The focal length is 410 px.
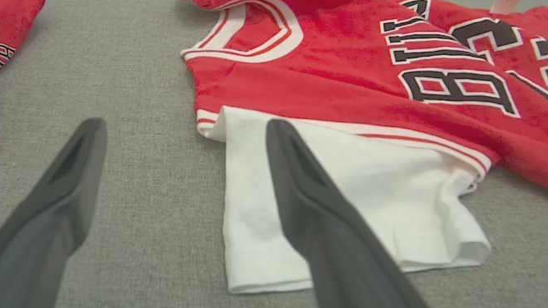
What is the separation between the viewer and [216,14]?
346mm

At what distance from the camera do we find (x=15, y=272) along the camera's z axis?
0.198ft

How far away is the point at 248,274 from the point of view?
180 mm

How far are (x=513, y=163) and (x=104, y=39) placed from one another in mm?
277

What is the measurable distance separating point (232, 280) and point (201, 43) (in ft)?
0.623

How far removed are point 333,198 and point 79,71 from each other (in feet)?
0.758

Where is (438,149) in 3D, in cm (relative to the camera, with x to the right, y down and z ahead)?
(8.3, -0.3, 23.4)

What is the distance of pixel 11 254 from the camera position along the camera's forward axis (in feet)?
0.201

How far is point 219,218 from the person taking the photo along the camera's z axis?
20.1 cm

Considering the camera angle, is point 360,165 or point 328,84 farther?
point 328,84

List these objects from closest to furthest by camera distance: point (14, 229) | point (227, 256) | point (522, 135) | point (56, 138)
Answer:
1. point (14, 229)
2. point (227, 256)
3. point (56, 138)
4. point (522, 135)

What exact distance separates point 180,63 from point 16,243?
0.762 feet

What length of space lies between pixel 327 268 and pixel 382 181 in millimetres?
151

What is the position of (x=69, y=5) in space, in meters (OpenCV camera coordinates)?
(-0.184, -0.137, 0.326)

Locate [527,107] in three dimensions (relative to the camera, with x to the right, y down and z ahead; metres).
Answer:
(0.155, -0.031, 0.288)

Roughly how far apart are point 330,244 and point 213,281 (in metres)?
0.117

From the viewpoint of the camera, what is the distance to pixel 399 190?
226 mm

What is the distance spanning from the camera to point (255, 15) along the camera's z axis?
1.110 ft

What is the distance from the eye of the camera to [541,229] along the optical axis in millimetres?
242

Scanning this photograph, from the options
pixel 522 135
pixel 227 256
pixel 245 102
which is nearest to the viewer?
pixel 227 256

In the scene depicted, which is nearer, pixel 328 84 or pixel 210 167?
pixel 210 167

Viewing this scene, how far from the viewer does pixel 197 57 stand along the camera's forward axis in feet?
0.879

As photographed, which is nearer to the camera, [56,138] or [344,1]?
[56,138]
